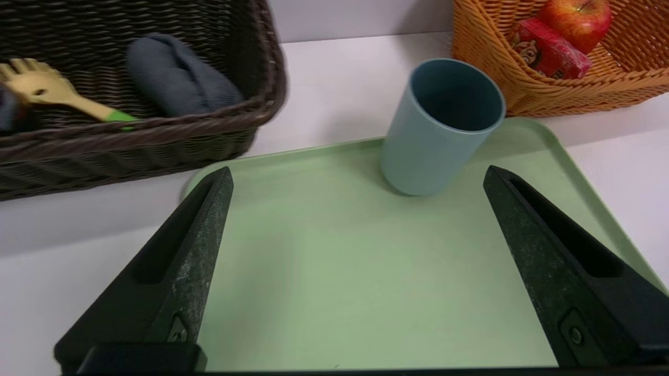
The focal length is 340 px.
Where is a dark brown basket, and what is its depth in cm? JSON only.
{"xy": [156, 135], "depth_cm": 20.9}
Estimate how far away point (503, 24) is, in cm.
43.0
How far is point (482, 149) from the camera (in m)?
0.353
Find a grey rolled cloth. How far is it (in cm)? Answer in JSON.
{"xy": [177, 78], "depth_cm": 29.3}
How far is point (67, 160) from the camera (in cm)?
23.0
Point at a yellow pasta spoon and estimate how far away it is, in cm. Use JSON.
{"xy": [47, 93], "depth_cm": 28.7}
